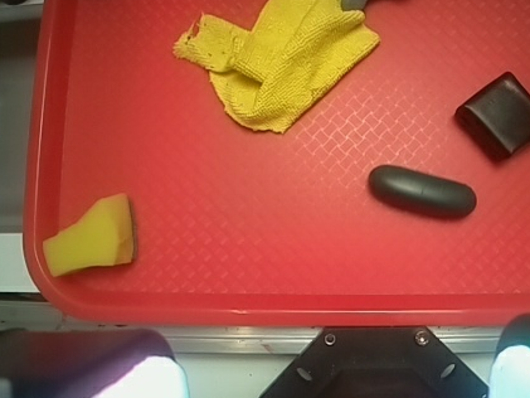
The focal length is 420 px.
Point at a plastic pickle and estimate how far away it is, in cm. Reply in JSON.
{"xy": [422, 192], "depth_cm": 28.2}
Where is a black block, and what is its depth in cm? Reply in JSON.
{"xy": [504, 116], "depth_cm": 27.8}
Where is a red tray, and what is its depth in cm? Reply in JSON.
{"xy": [320, 284], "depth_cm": 29.5}
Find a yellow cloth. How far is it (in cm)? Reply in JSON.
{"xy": [280, 57], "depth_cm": 28.6}
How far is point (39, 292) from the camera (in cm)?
30.9
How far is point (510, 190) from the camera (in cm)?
29.7
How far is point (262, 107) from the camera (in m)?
0.29
